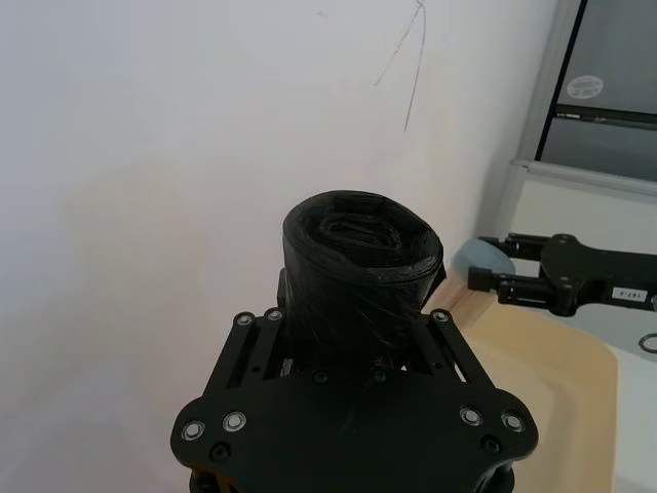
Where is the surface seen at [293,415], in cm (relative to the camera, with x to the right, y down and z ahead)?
(-1.0, 4.6, 11.2)

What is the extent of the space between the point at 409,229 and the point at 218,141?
13.4 cm

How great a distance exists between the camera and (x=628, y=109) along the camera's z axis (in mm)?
966

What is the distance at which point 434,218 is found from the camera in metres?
0.606

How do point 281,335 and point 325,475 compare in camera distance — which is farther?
point 281,335

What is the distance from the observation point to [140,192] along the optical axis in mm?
190

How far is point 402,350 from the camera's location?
0.471ft

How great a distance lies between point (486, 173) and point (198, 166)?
69.6 cm

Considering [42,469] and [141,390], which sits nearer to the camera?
[42,469]

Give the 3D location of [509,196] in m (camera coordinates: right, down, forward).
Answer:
(0.411, -0.116, 0.909)

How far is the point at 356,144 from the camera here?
363 millimetres

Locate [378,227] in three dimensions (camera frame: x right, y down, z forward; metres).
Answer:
(0.018, -0.007, 0.146)

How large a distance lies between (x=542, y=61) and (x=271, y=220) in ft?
3.171

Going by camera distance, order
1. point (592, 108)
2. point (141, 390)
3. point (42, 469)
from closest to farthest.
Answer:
point (42, 469) < point (141, 390) < point (592, 108)

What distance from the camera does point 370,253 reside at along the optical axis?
0.136 m

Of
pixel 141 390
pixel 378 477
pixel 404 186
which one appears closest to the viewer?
pixel 378 477

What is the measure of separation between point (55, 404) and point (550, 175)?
93.0 cm

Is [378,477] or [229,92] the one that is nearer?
[378,477]

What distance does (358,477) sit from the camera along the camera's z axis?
0.312 ft

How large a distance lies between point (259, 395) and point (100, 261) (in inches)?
4.32

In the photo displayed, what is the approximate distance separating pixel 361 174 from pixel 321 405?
296mm

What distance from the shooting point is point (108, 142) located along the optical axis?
171 mm

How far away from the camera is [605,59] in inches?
38.00
